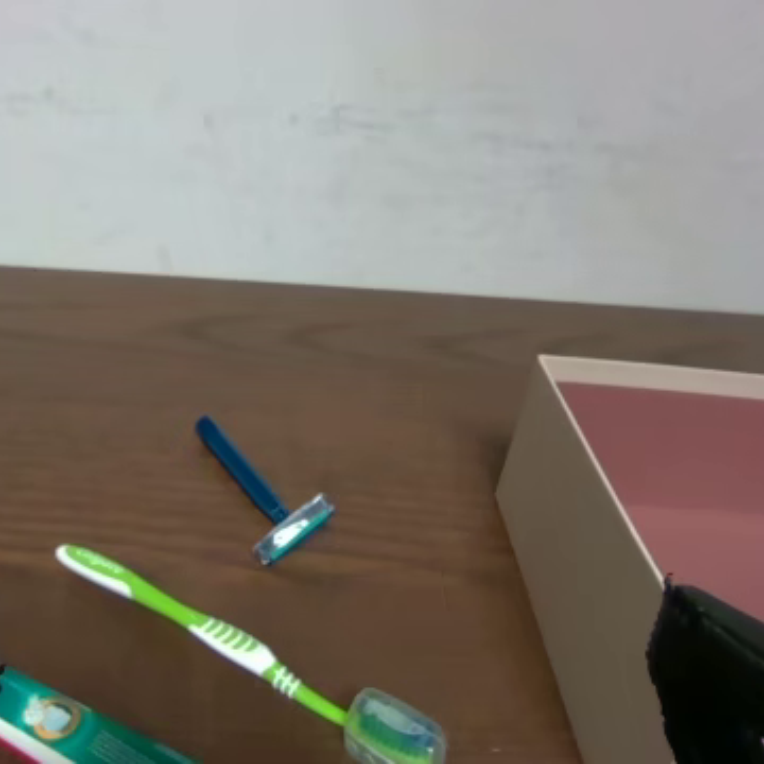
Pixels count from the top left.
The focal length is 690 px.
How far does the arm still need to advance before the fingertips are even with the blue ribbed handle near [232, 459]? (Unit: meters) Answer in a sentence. Along the gripper's pointing direction, the blue ribbed handle near [232, 459] lies ahead of the fingertips by 0.253 meters.
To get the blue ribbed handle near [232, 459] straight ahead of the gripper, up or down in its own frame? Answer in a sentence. In the gripper frame, pointing straight at the blue ribbed handle near [232, 459] requires the gripper to move down.
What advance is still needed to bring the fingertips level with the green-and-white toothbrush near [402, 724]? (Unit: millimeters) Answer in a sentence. In the gripper's forward direction, the gap from the tips to the green-and-white toothbrush near [402, 724] measures 94 millimeters.
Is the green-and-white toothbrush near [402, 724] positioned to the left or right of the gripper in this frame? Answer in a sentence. To reach the green-and-white toothbrush near [402, 724], the hand has to go right.
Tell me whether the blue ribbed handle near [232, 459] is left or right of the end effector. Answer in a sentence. The lateral correction needed for the blue ribbed handle near [232, 459] is to the left.
